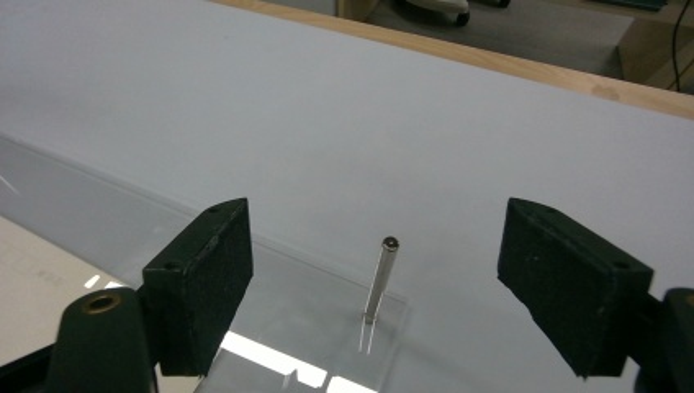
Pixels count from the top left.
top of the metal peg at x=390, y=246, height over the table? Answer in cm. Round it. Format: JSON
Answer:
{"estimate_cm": 6}
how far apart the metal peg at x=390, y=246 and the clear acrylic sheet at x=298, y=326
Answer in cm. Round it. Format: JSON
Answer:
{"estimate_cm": 7}
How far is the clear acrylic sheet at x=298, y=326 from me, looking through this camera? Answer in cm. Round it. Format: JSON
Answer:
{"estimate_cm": 17}
